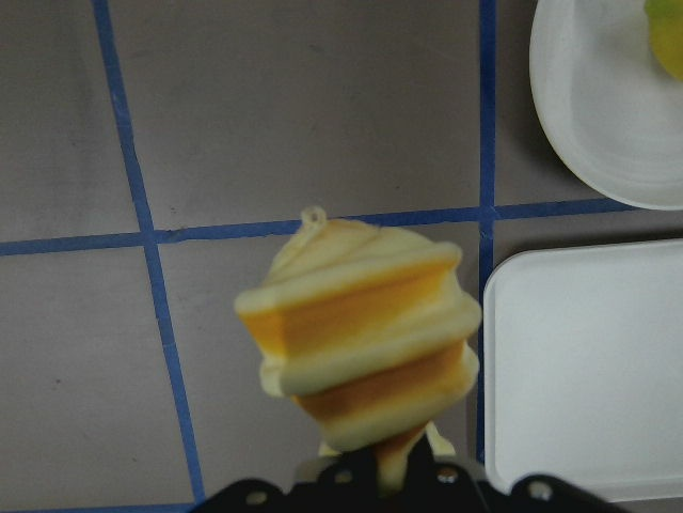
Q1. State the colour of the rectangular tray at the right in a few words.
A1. White or very pale grey.

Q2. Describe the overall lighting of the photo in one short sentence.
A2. The lighting is rather dim.

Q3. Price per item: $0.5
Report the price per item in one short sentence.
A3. The price per item is $0.5.

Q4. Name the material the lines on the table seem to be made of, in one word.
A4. Tape

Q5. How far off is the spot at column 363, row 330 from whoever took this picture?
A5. The depth is 11.3 cm.

